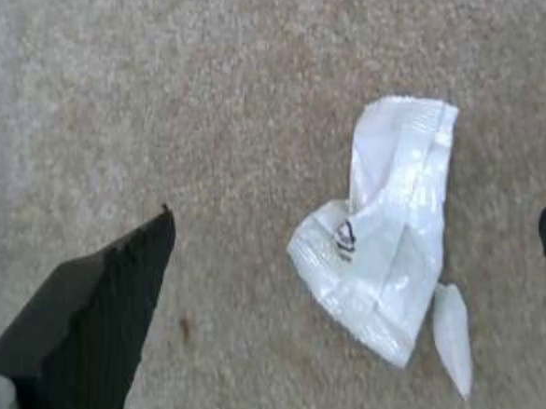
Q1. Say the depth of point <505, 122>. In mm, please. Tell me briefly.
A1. The range from the camera to point <505, 122> is 164 mm.

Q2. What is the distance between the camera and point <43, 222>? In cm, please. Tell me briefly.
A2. The estimated depth of point <43, 222> from the camera is 23.6 cm.

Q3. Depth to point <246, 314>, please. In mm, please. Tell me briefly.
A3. The depth of point <246, 314> is 194 mm.

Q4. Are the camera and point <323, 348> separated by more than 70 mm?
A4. yes

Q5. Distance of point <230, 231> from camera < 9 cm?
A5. no

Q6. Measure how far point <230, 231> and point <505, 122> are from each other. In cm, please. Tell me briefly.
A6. Going straight from point <230, 231> to point <505, 122> covers 11.7 cm.

